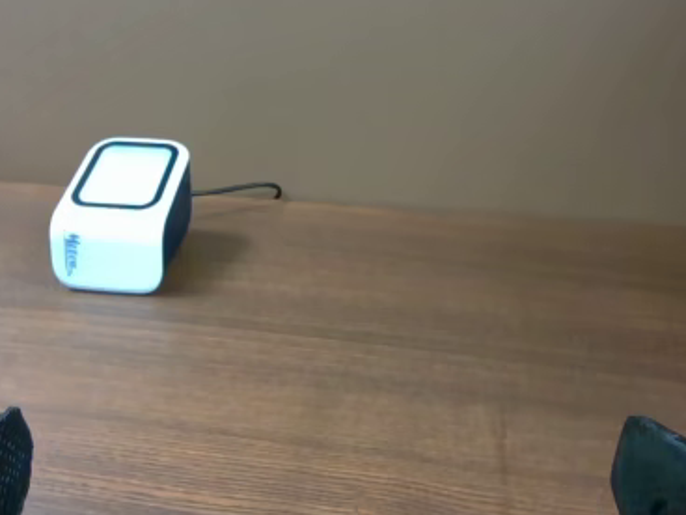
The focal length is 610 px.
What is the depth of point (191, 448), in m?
0.33
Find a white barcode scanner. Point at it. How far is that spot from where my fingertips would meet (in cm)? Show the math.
Where the fingertips would meet: pixel (321, 444), depth ≈ 9.5 cm
White barcode scanner: pixel (123, 211), depth ≈ 45.5 cm
Ahead = object depth − fingertip depth = 45.5 − 9.5 = 36.0 cm
Right of the fingertips ≈ -14.9 cm
Down from the fingertips ≈ -4.3 cm
Distance = √(ahead² + right² + down²) = √(36.0² + (-14.9)² + (-4.3)²) = 39.2 cm
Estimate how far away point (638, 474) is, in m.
0.09
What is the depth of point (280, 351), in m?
0.41
